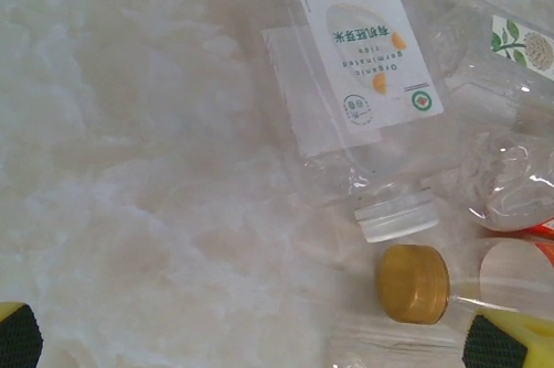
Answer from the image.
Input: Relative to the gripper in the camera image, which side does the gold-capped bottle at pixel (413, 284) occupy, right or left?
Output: right
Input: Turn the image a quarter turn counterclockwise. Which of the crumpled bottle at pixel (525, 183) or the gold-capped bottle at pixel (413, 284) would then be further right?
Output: the gold-capped bottle
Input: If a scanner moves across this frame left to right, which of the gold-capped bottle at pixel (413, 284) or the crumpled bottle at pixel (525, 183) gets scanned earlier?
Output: the gold-capped bottle
